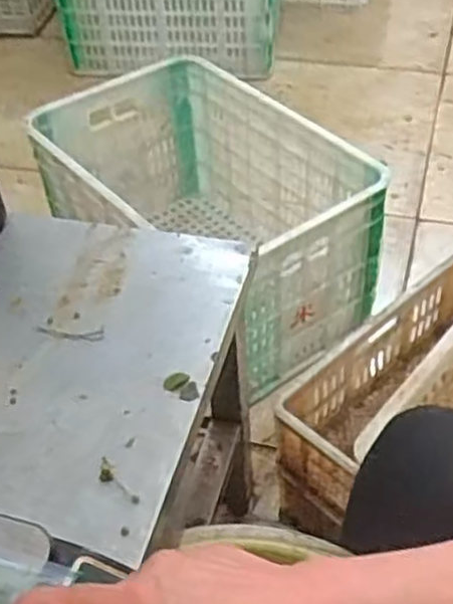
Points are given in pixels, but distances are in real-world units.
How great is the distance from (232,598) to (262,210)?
1188mm

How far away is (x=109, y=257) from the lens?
0.784 m

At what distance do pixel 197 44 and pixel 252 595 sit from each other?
1936 mm

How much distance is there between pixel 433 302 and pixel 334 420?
0.224 m

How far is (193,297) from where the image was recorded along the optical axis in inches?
28.46

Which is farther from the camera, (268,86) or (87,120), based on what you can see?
(268,86)

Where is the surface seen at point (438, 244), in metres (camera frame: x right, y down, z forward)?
(0.427, -0.113, 1.538)

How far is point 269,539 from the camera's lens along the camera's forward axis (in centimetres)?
63.4

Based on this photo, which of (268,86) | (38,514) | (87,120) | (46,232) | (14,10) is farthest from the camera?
(14,10)

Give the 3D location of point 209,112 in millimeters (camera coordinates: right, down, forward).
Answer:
(-30, -355, 1499)

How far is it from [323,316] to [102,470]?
0.731 m

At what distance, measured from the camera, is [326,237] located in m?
1.114

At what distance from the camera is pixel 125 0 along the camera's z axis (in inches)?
80.45

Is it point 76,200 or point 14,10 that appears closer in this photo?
point 76,200

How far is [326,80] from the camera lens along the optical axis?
2.072 m

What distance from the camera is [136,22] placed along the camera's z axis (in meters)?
2.084

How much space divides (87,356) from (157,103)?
3.053 feet

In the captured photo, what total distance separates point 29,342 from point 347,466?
0.368 m

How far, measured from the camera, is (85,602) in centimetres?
39.1

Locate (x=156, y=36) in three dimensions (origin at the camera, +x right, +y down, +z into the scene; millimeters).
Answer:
(-181, -689, 2104)

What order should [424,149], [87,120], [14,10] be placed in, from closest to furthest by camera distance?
[87,120], [424,149], [14,10]

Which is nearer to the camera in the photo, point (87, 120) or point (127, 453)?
point (127, 453)

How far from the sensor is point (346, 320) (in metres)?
1.306
